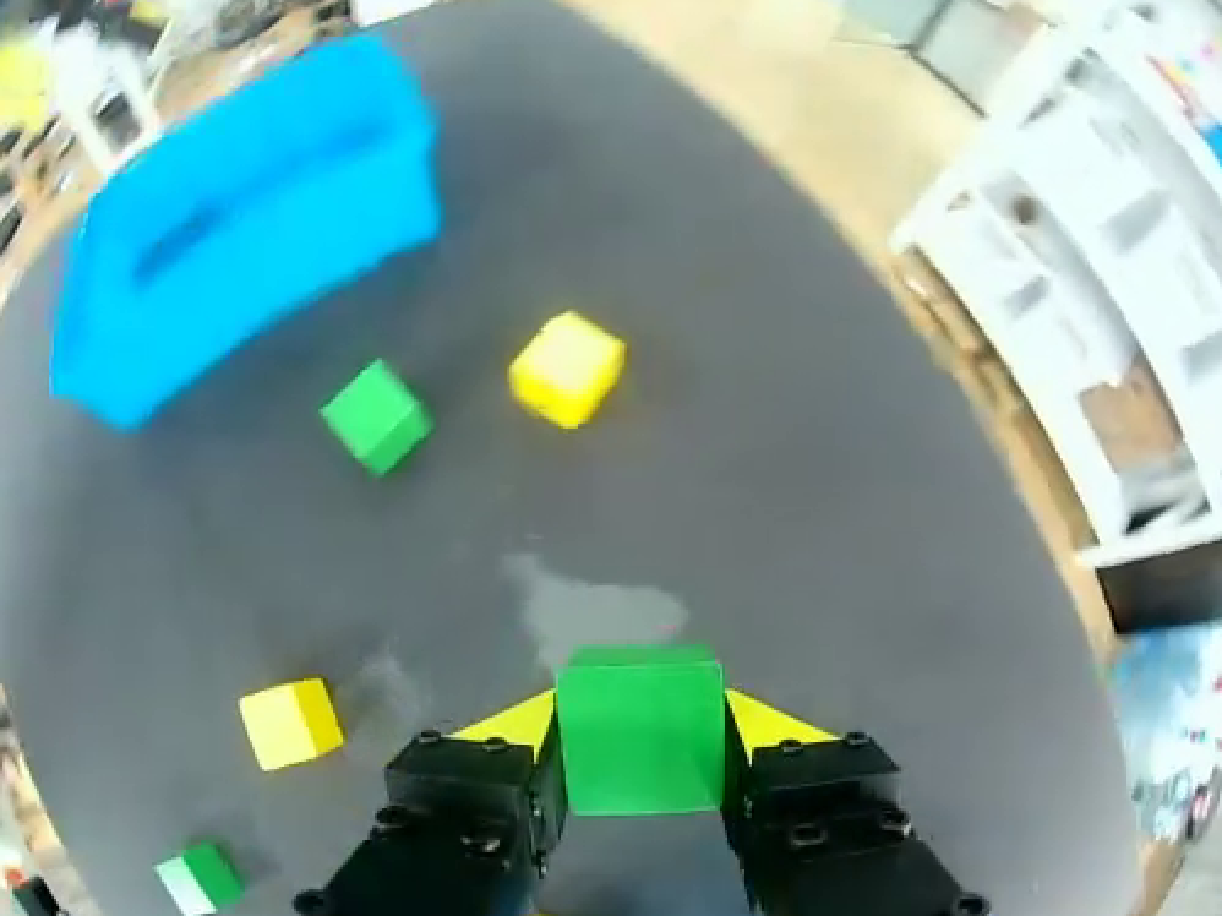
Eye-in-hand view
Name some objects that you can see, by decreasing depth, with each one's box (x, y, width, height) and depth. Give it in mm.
1. yellow cube: [509, 311, 118, 118], 201 mm
2. yellow cube: [238, 678, 105, 93], 148 mm

